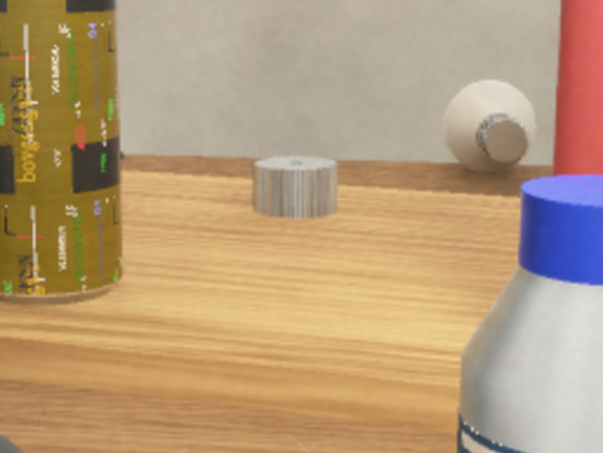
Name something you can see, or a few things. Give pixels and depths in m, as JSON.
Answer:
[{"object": "gear", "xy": [295, 187], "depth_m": 0.625}, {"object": "bulb", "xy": [488, 126], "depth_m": 0.778}]

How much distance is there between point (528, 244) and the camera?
0.759ft

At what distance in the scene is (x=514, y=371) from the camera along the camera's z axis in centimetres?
22.5

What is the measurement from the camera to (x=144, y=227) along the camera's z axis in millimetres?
607

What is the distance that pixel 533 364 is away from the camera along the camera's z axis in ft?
0.734

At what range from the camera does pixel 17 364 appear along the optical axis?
443mm
